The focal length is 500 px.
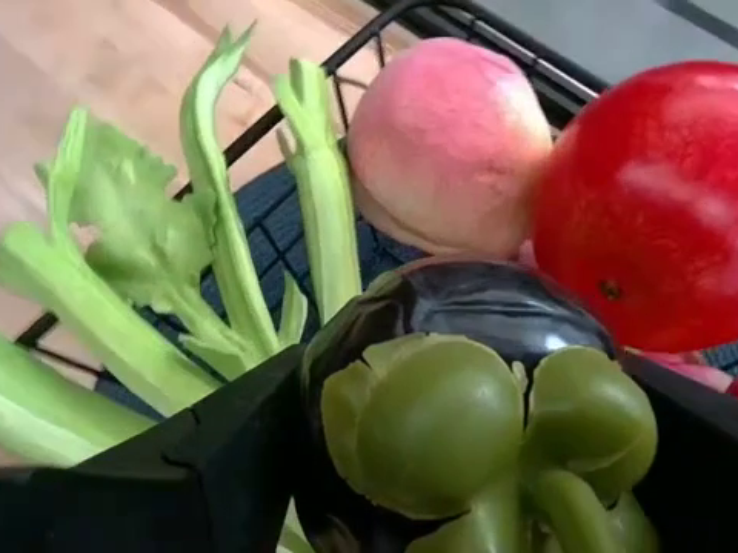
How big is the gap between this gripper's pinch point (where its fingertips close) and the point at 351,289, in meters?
0.06

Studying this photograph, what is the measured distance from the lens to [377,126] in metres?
0.15

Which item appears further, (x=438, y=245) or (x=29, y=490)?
(x=438, y=245)

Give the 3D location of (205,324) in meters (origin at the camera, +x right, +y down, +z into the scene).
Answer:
(-0.046, 0.014, 0.144)

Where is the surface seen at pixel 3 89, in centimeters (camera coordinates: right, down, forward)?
(-23.1, -11.9, 33.3)

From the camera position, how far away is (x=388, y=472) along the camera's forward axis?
0.07 metres

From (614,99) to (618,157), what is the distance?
20 millimetres

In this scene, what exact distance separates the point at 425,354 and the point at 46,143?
334mm

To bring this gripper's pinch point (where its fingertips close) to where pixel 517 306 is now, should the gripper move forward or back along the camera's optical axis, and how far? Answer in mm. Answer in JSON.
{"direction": "back", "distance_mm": 25}

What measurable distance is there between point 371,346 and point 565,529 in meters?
0.04

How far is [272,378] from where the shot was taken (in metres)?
0.09

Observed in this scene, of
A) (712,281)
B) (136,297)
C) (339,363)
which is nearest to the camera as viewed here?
(339,363)

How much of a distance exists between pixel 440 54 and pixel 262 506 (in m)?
0.14

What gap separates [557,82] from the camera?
30.0cm

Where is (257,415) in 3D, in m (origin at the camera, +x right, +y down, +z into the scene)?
(-0.016, 0.020, 0.074)

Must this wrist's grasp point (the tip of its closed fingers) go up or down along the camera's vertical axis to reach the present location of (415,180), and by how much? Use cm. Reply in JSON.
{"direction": "up", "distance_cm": 4.7}

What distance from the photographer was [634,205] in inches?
4.63

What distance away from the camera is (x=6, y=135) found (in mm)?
321

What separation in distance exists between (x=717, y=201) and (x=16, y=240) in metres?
0.17

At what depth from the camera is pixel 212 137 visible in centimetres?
15.5

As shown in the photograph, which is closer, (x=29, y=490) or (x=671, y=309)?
(x=29, y=490)

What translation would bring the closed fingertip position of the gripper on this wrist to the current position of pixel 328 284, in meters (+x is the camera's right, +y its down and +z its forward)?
(-0.032, -0.016, 0.048)

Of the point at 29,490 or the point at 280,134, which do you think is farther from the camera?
the point at 280,134

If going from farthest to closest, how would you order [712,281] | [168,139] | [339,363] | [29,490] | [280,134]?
[168,139] → [280,134] → [712,281] → [339,363] → [29,490]

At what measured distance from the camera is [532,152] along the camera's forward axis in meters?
0.15

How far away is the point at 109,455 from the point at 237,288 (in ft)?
0.30

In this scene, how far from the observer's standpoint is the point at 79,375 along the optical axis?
0.881ft
